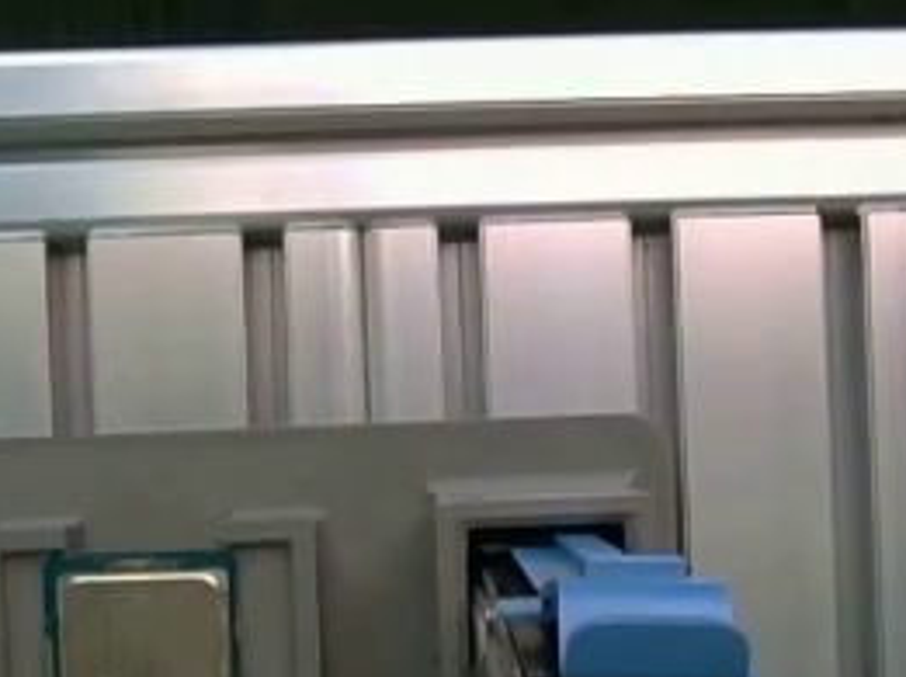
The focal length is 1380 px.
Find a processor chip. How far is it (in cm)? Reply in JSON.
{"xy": [140, 626], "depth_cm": 25.5}
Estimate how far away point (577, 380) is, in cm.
27.9
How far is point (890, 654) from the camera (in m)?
0.28
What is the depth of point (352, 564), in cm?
26.9
